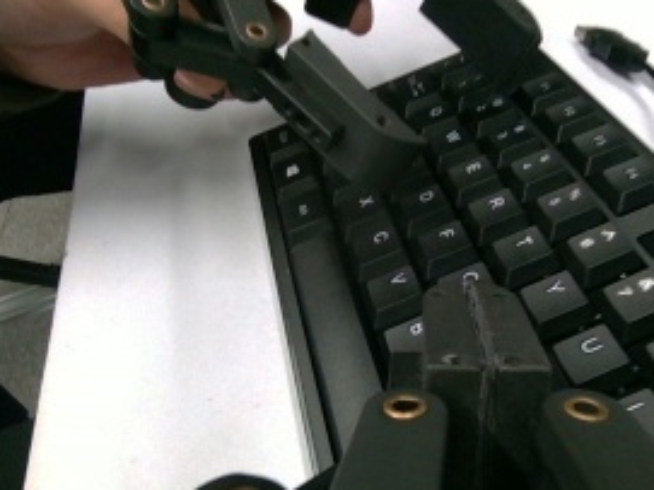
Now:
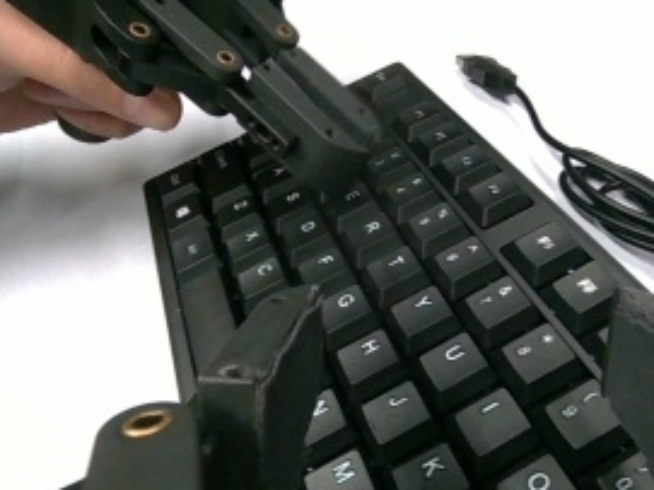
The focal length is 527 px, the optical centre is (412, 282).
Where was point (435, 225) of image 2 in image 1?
[566, 207]
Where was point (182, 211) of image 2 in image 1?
[291, 170]
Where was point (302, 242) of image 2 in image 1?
[420, 213]
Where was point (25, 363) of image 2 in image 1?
[132, 308]
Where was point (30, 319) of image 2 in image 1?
[136, 266]
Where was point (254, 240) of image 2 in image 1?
[368, 206]
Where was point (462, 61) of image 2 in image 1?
[582, 33]
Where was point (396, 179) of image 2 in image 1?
[520, 155]
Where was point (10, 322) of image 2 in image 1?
[118, 267]
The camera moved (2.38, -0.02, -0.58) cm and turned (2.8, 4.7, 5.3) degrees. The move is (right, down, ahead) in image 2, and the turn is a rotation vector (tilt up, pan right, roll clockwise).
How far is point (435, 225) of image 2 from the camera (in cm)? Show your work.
In image 1: (566, 207)
Lens distortion: small
Corrected for the turn = (566, 207) rotated by (-2.8, -4.7, -5.3) degrees = (513, 223)
Shift in x = 513 − 435 = 78 px
Pixels from centre = 513 − 412 = 101 px
Depth = (focal length × move right − pixels from centre × move ahead) / shift = (527 × 2.38 − 101 × (-0.58)) / 78 = (1254.26 − (-58.58)) / 78 = 1312.84 / 78 = 16.8 cm
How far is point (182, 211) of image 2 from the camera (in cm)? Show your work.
In image 1: (291, 170)
Lens distortion: small
Corrected for the turn = (291, 170) rotated by (-2.8, -4.7, -5.3) degrees = (237, 208)
Shift in x = 237 − 182 = 55 px
Pixels from centre = 237 − 412 = -175 px
Depth = (focal length × move right − pixels from centre × move ahead) / shift = (527 × 2.38 − (-175) × (-0.58)) / 55 = (1254.26 − 101.5) / 55 = 1152.76 / 55 = 21.0 cm
